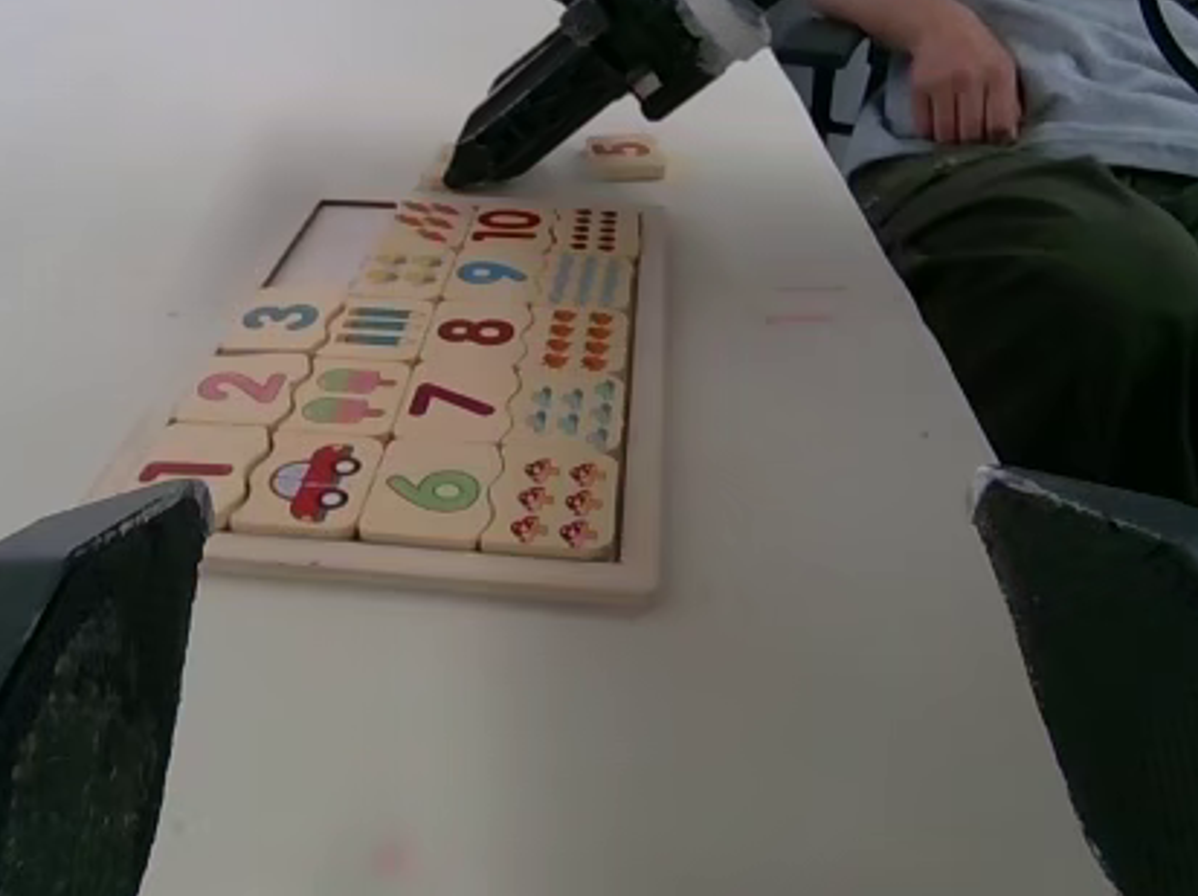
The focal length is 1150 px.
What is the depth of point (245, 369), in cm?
30.5
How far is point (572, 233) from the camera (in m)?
0.379
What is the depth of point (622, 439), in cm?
28.2
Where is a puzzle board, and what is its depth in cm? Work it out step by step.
Position in the image: (433, 410)
Edge pixels: (187, 381), (662, 408)
Apparent size = sqrt((662 - 187)^2 + (408 - 381)^2) = 476 px
Real size: about 12.4 cm
Depth = focal length * real size / apparent size = 1150 * 12.4 / 476 = 30.0 cm
